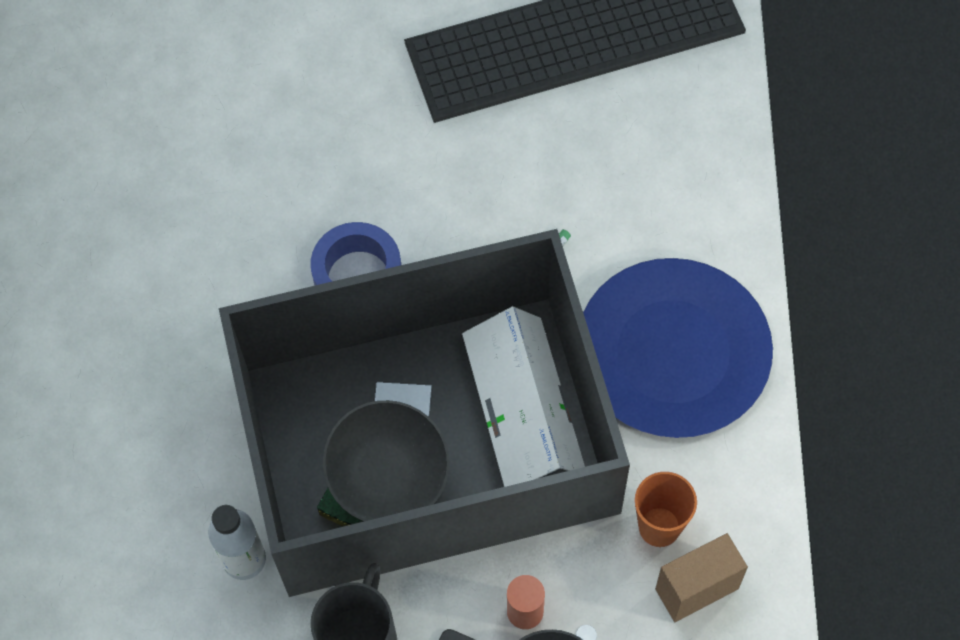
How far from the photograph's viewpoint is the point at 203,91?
2361mm

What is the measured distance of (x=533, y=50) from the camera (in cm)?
235.9

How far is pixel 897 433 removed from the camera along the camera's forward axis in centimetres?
279.5

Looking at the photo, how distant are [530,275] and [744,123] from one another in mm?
391

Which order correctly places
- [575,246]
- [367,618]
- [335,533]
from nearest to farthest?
1. [335,533]
2. [367,618]
3. [575,246]

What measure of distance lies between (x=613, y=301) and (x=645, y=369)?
95mm

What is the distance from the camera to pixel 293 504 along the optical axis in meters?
2.119

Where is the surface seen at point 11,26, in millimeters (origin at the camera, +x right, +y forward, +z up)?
(-629, 2407, 394)

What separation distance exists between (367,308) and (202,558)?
0.350 m

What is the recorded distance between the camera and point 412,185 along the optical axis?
2.297 metres

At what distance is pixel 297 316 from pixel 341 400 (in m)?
0.139

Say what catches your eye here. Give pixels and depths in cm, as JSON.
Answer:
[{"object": "keyboard", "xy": [556, 47], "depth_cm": 236.1}]

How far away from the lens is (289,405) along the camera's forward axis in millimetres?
2171

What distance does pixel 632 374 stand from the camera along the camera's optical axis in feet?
7.152

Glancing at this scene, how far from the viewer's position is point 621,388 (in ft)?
7.111

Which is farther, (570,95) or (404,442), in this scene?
(570,95)

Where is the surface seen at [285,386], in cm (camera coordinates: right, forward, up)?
(-23.7, 218.1, -8.1)

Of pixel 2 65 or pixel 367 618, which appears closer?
pixel 367 618
